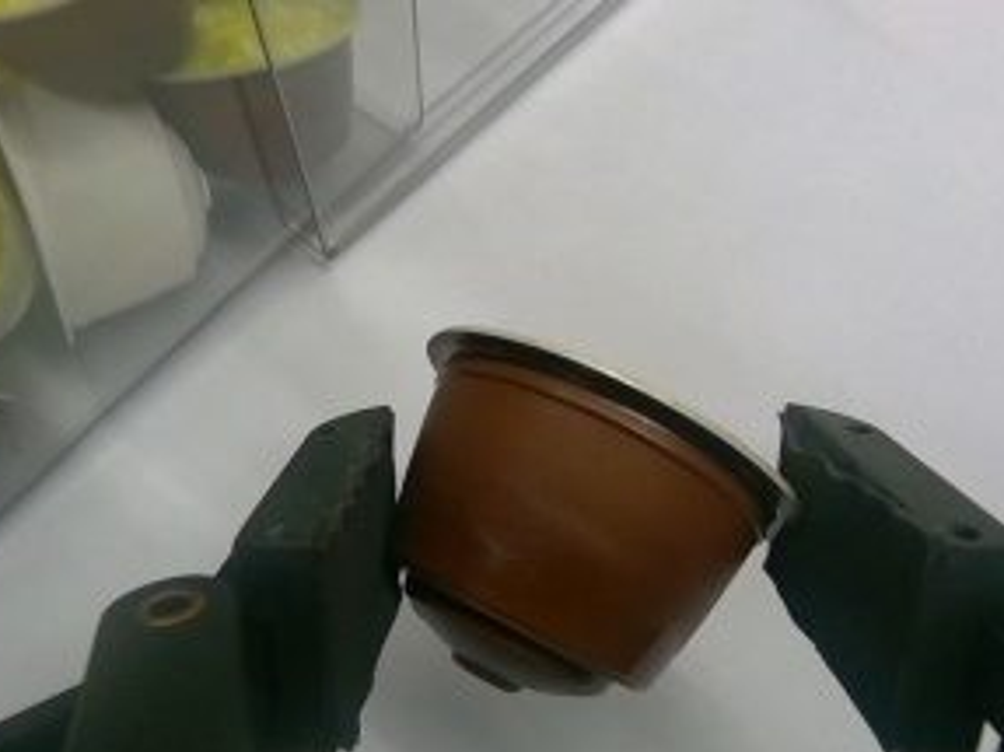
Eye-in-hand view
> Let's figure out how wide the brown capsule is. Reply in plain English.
It's about 3.6cm across.
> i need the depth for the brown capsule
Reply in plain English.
Depth: 7.5cm.
